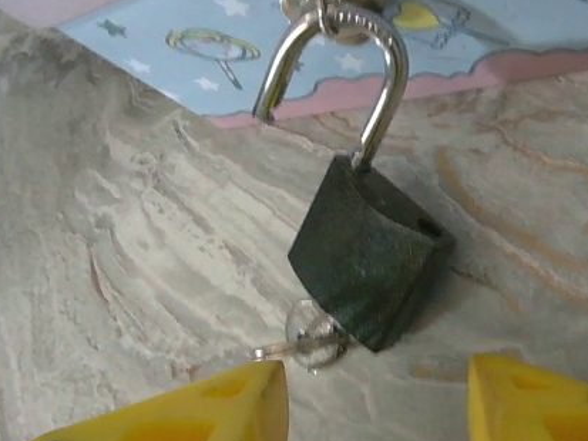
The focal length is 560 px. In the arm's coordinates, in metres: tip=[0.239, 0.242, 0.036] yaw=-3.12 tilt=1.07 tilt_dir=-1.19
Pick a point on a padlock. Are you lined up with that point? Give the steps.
Padlock: at (368, 253)
Going straight down, the gripper lands at: (436, 400)
Error right in the picture: about -0.002 m
Error up in the picture: about 0.025 m
Picture right, in the arm's axes = (cos(yaw), sin(yaw)) = (cos(-3.12), sin(-3.12)) = (-1.000, -0.022)
Picture up, in the arm's axes = (-sin(yaw), cos(yaw)) = (0.022, -1.000)
Move = error right * picture right + error up * picture up = -0.002 * (-1.000, -0.022) + 0.025 * (0.022, -1.000) = (0.003, -0.025) m
New position = tip + move = (0.239, 0.242) + (0.003, -0.025) = (0.242, 0.217) m
Length of the move = sqrt(0.003^2 + (-0.025)^2) = 0.025 m
Lined up (within 0.02 m)? 0.025 >= 0.02, so no
